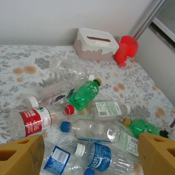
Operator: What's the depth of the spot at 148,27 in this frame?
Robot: 89.3 cm
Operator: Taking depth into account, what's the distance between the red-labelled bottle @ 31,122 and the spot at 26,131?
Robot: 2.3 cm
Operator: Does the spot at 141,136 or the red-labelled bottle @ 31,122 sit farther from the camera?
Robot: the red-labelled bottle @ 31,122
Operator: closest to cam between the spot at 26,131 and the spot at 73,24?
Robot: the spot at 26,131
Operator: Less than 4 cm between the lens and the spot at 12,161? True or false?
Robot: false
